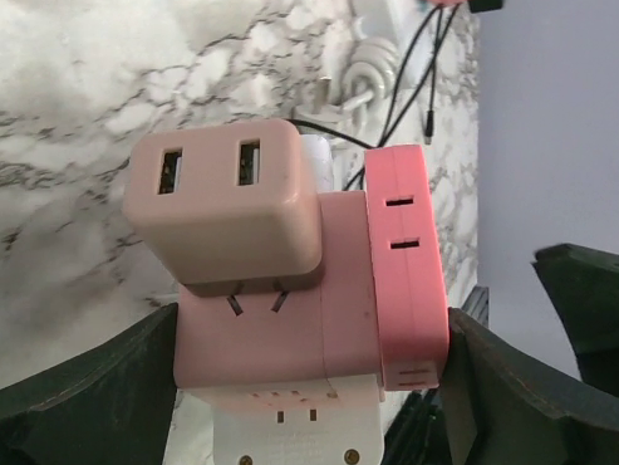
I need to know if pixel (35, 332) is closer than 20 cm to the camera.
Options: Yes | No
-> Yes
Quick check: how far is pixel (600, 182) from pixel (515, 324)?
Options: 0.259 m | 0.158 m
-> 0.259 m
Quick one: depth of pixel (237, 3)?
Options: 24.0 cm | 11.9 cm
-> 24.0 cm
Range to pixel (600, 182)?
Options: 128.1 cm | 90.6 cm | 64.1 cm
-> 64.1 cm
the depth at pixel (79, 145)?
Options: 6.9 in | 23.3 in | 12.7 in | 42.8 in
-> 6.9 in
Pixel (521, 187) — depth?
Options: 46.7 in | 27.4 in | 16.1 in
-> 27.4 in
